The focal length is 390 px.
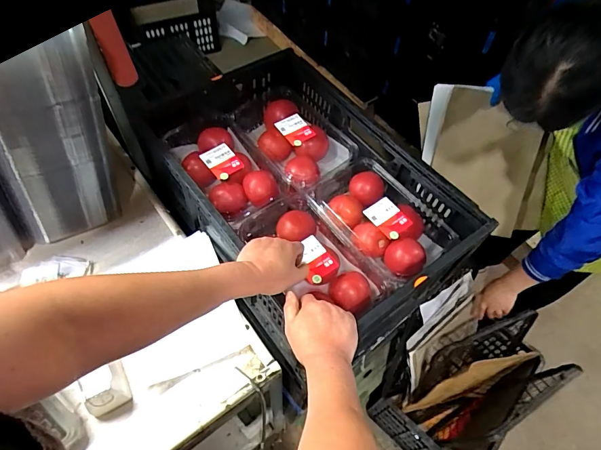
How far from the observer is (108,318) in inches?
15.42

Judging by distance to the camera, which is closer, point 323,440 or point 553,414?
point 323,440

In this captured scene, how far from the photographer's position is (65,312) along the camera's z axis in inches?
14.20

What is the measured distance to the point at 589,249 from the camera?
819 millimetres

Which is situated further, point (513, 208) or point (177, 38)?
point (177, 38)

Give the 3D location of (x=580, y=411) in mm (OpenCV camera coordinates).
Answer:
(989, 656, 1375)

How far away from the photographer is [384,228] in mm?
736

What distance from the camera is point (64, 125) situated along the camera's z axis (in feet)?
2.08

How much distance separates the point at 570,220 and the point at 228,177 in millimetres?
722

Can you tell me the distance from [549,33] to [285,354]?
2.139ft

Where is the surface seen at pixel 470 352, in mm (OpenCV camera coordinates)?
(544, 407, 1249)

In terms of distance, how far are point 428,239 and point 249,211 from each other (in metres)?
0.36

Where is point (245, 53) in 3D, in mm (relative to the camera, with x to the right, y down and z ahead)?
(-347, -1089, 2480)

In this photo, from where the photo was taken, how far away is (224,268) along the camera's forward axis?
513mm

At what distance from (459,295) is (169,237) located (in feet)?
2.80

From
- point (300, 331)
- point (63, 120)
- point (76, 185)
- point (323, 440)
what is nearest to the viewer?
point (323, 440)

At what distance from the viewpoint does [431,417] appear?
4.399ft

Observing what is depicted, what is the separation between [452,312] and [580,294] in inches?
30.59

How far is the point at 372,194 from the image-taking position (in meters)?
0.79

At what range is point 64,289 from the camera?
37.1cm

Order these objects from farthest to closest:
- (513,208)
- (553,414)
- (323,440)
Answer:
(553,414) > (513,208) > (323,440)

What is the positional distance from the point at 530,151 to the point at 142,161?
3.513ft

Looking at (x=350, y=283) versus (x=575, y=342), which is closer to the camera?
(x=350, y=283)
